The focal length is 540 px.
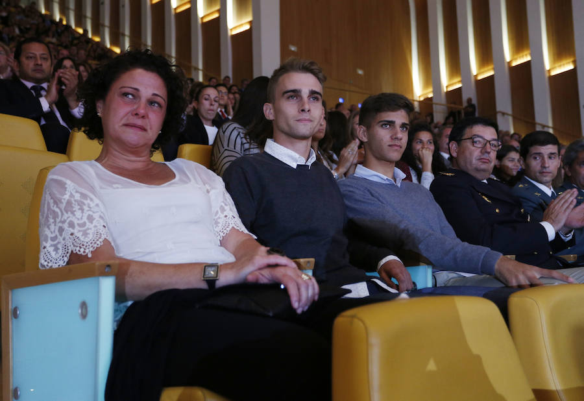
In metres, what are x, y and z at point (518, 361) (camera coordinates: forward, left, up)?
(1.00, -0.42, -0.30)

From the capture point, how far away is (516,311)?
115cm

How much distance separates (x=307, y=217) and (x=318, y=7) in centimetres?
933

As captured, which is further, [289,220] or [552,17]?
[552,17]

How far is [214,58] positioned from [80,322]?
9.71 metres

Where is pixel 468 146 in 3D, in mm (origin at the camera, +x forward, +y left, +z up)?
(2512, -820, 248)

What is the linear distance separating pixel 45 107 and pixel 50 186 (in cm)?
222

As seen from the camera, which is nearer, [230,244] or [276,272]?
[276,272]

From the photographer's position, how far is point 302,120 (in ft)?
6.23

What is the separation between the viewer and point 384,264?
1808mm

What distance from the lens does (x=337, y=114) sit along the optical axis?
360 cm

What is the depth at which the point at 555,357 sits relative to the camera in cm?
111

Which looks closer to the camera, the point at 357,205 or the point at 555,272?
the point at 555,272

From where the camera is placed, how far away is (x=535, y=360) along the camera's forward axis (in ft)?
3.65

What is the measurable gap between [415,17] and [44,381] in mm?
12097

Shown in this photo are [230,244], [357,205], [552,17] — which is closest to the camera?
[230,244]

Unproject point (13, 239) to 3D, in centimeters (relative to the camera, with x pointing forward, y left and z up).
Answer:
(166, 85, -12)

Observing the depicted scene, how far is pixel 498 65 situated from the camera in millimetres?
9812

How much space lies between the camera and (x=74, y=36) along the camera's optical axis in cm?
1092

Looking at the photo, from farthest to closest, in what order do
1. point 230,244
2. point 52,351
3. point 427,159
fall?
1. point 427,159
2. point 230,244
3. point 52,351

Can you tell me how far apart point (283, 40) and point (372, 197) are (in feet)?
26.2

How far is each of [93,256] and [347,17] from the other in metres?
10.5

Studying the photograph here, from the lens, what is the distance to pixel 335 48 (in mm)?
10523
